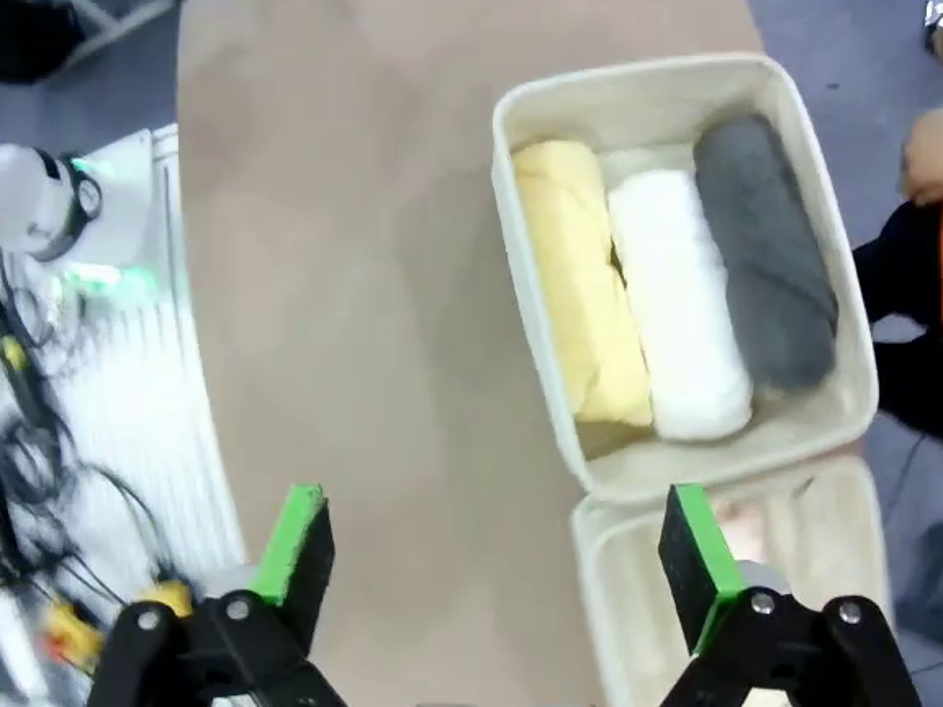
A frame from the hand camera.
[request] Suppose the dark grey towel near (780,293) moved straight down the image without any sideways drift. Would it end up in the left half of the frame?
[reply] no
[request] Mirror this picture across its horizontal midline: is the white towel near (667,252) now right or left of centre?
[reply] right
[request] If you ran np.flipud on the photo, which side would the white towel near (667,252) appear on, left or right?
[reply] right
